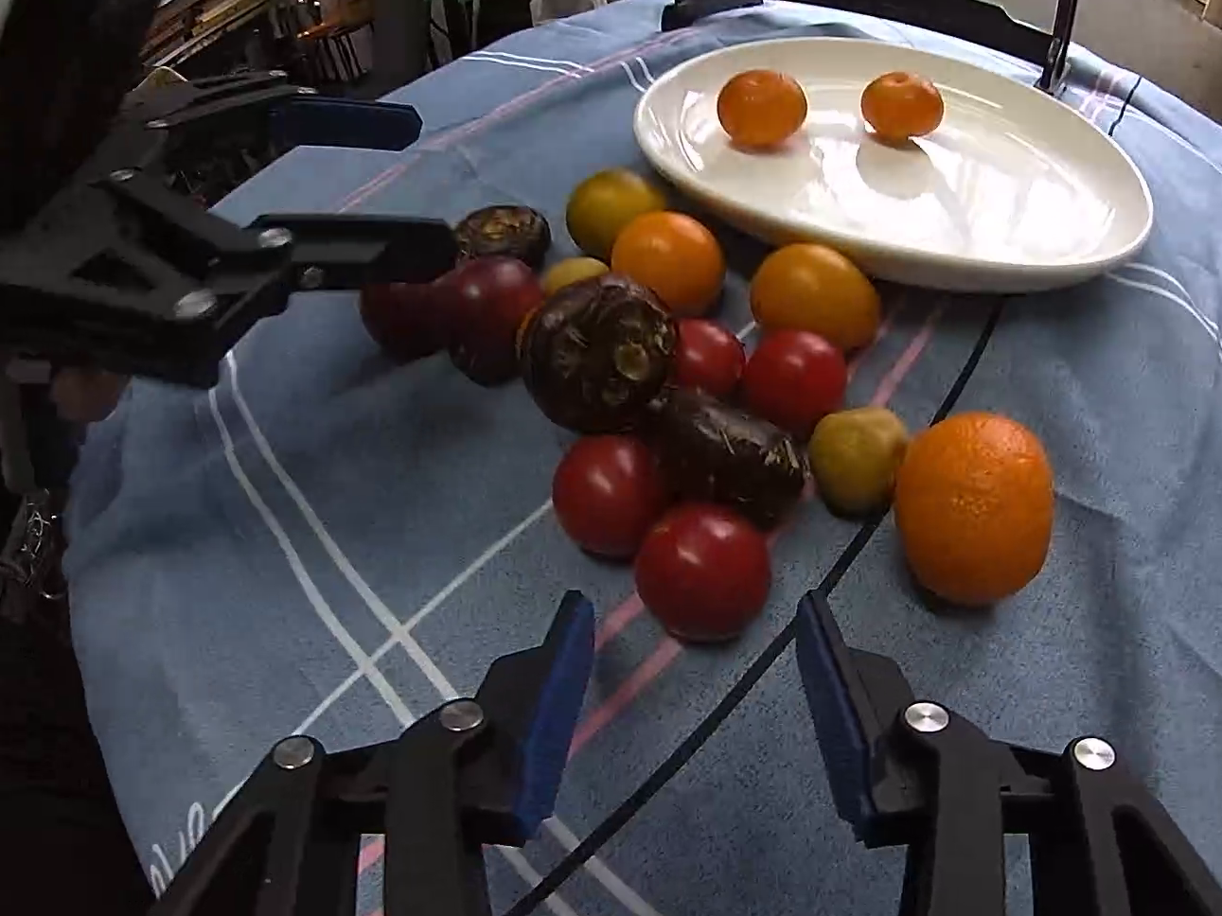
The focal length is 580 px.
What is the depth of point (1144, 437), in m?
0.16
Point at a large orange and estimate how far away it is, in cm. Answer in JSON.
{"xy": [974, 500], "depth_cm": 11.3}
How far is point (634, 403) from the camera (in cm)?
14.0
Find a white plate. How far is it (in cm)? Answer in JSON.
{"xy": [1016, 196], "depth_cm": 23.4}
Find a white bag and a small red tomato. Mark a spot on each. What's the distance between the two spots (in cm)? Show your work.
White bag: pixel (553, 4), depth ≈ 101.8 cm
Small red tomato: pixel (700, 568), depth ≈ 12.0 cm
Offset in the image plane ≈ 112.9 cm
Depth offset = 101.8 − 12.0 = 89.8 cm
Total distance = √(offset in the image plane² + depth offset²) = √(112.9² + 89.8²) = 144.3 cm
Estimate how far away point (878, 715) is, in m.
0.08
